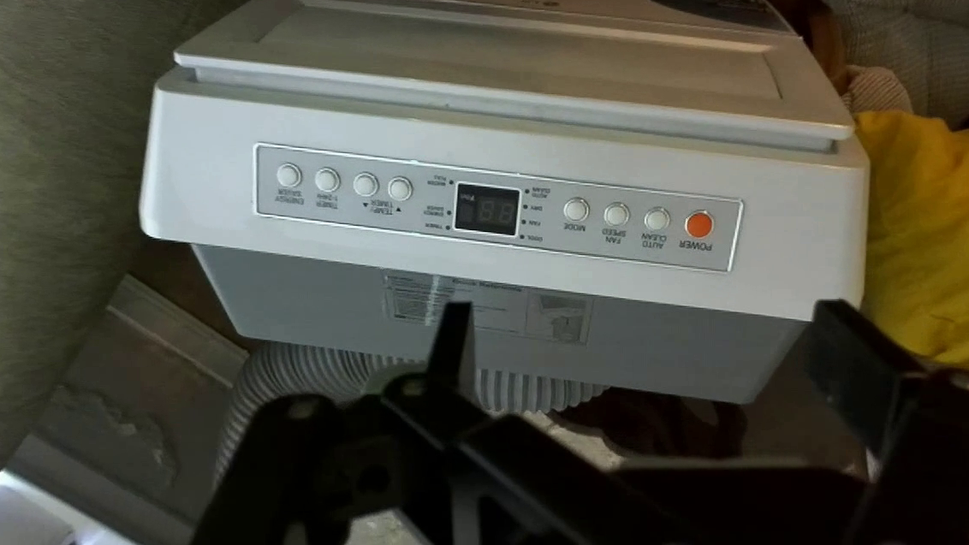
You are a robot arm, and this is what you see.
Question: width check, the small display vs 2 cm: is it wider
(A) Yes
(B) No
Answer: (A)

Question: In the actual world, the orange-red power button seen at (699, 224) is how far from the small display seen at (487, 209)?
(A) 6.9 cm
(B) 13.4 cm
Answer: (B)

